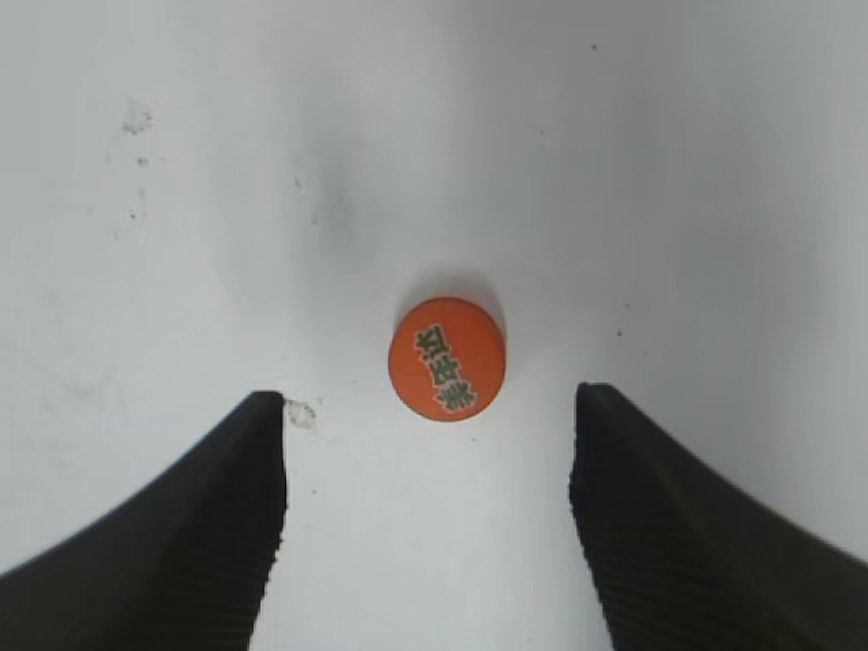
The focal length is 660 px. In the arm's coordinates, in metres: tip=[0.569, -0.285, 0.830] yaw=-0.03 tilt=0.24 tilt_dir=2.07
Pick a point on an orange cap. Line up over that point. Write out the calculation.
Orange cap: pixel (448, 356)
Going straight down, the gripper lands at: (446, 378)
Gap right in the image ≈ 0.001 m
Gap up in the image ≈ 0.005 m
Image right, in the arm's axes = (cos(yaw), sin(yaw)) = (cos(-0.03), sin(-0.03)) = (1.000, -0.030)
Image up, in the arm's axes = (-sin(yaw), cos(yaw)) = (0.030, 1.000)
Move = gap right · image right + gap up · image up = 0.001 · (1.000, -0.030) + 0.005 · (0.030, 1.000) = (0.001, 0.005) m
New position = tip + move = (0.569, -0.285) + (0.001, 0.005) = (0.570, -0.280) m
Distance to move = √(0.001² + 0.005²) = 0.005 m
Already lined up (within 0.02 m)? 0.005 < 0.02, so yes
